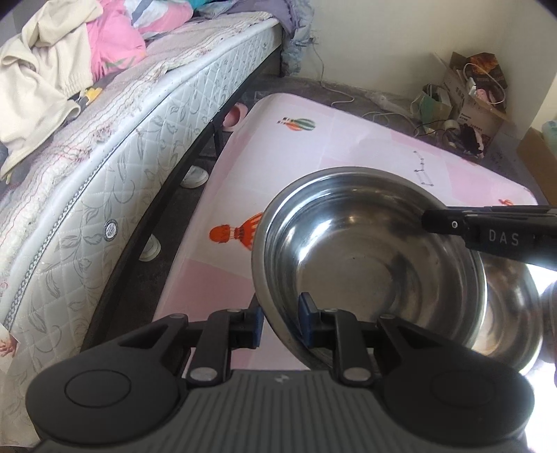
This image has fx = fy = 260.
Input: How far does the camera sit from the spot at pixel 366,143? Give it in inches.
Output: 14.7 in
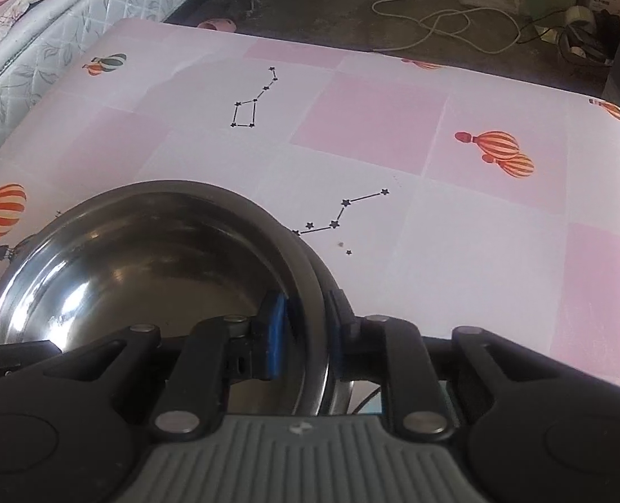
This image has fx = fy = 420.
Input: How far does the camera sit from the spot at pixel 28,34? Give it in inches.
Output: 20.5 in
